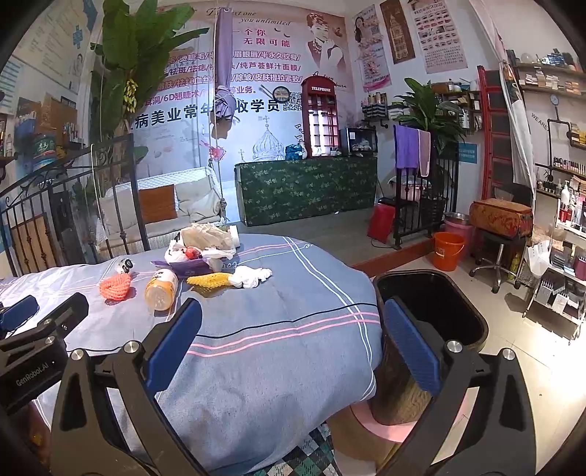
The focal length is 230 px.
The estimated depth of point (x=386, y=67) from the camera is 229 centimeters.
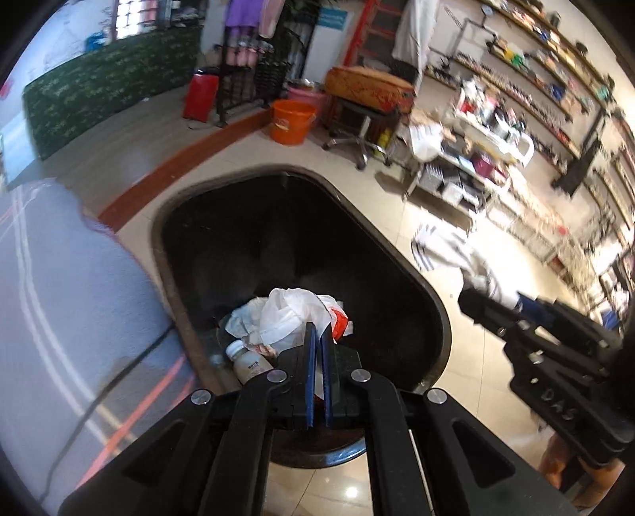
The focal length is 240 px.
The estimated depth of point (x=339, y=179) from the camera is 137 centimeters.
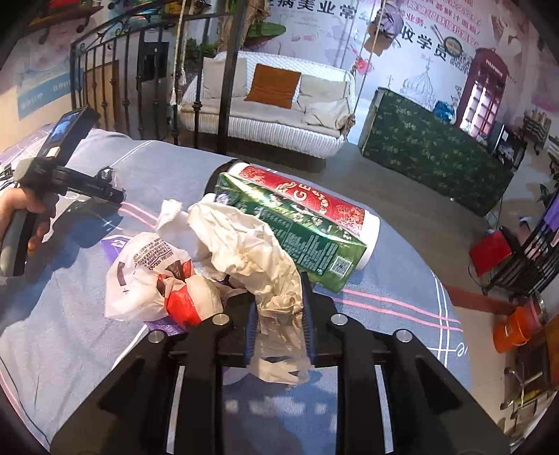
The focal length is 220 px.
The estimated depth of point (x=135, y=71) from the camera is 91 centimeters.
